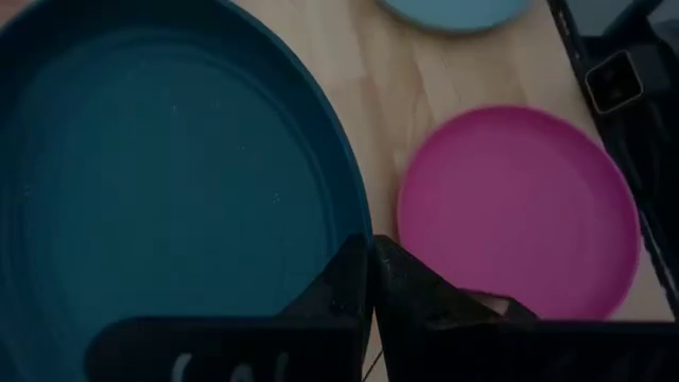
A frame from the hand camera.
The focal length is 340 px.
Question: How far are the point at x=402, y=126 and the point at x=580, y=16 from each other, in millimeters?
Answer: roughly 228 millimeters

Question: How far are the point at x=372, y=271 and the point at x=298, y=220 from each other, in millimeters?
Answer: roughly 50 millimeters

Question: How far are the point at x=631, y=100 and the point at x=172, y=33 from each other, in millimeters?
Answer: roughly 346 millimeters

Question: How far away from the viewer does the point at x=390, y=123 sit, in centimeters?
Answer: The depth is 31.6 centimeters.

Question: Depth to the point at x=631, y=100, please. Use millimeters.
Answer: Maybe 286 millimeters.

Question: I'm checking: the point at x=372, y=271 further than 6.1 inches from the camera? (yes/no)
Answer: no

